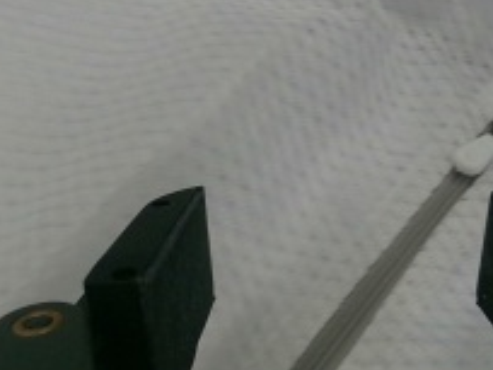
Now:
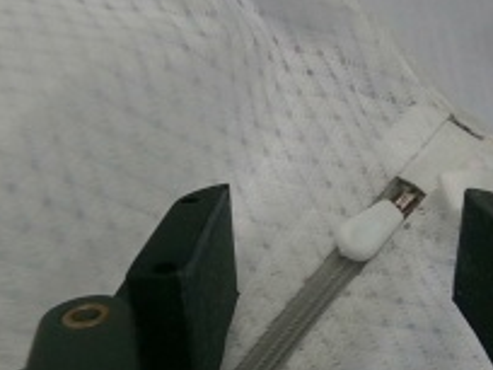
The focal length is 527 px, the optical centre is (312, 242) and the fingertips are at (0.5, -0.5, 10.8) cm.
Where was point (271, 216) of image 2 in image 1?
[403, 149]
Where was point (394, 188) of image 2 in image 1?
[492, 127]
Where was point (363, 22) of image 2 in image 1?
[461, 10]
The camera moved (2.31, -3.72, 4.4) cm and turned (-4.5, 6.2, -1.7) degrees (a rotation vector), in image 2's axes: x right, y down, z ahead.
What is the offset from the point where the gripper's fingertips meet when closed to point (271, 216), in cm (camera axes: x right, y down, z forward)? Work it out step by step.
In image 1: (403, 149)
Lens distortion: small
Corrected for the turn = (403, 149) rotated by (4.5, -6.2, 1.7) degrees = (349, 109)
Disparity in y = 109 - 216 = -107 px
Pixels from centre = 109 - 242 = -133 px
Depth = (focal length * move down - pixels from centre * move ahead) / disparity = (527 * (-3.72) - (-133) * 4.4) / (-107) = (-1960.44 - (-585.2)) / (-107) = -1375.24 / (-107) = 12.9 cm
Right of the camera = (x - centre x) * depth / focal length = (271 - 312) * 12.9 / 527 = -1.0 cm
Down from the camera = (y - centre y) * depth / focal length = (216 - 242) * 12.9 / 527 = -0.6 cm
Offset = (right, down, depth) - fingertips = (-1.0, -0.6, 12.9) - (0.5, -0.5, 10.8) = (-1.5, -0.1, 2.1) cm
Between the fingers? no
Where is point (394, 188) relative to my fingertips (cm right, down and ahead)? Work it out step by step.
In image 1: (492, 127)
Lens distortion: small
Corrected for the turn = (492, 127) rotated by (4.5, -6.2, 1.7) degrees = (437, 92)
Disparity in y = 92 - 188 = -96 px
Pixels from centre = 92 - 242 = -150 px
Depth = (focal length * move down - pixels from centre * move ahead) / disparity = (527 * (-3.72) - (-150) * 4.4) / (-96) = (-1960.44 - (-660)) / (-96) = -1300.44 / (-96) = 13.5 cm
Right of the camera = (x - centre x) * depth / focal length = (394 - 312) * 13.5 / 527 = 2.1 cm
Down from the camera = (y - centre y) * depth / focal length = (188 - 242) * 13.5 / 527 = -1.4 cm
Offset = (right, down, depth) - fingertips = (2.1, -1.4, 13.5) - (0.5, -0.5, 10.8) = (1.6, -0.9, 2.7) cm
Between the fingers? no
